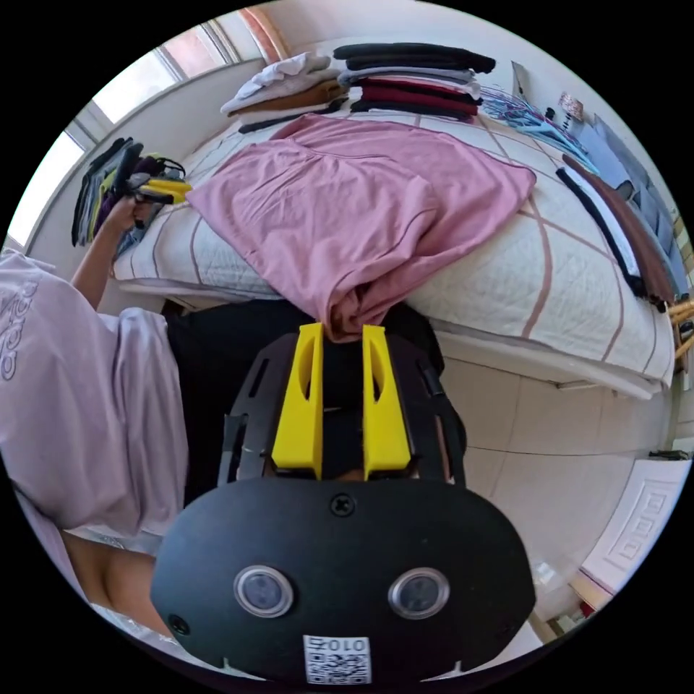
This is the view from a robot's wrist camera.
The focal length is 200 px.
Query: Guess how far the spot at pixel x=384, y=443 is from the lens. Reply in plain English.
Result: Approximately 2.6 inches.
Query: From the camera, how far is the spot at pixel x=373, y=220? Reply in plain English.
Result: 6.6 inches.
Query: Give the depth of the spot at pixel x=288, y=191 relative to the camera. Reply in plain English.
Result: The depth is 7.3 inches.
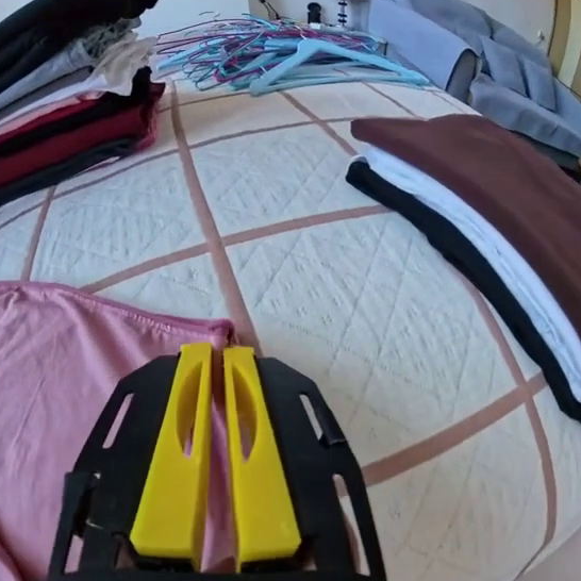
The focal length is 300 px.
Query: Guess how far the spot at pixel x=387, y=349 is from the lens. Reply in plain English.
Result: Approximately 6.5 inches.
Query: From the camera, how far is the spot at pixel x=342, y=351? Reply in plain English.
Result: 6.3 inches.
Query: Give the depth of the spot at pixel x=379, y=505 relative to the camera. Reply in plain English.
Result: The depth is 4.5 inches.
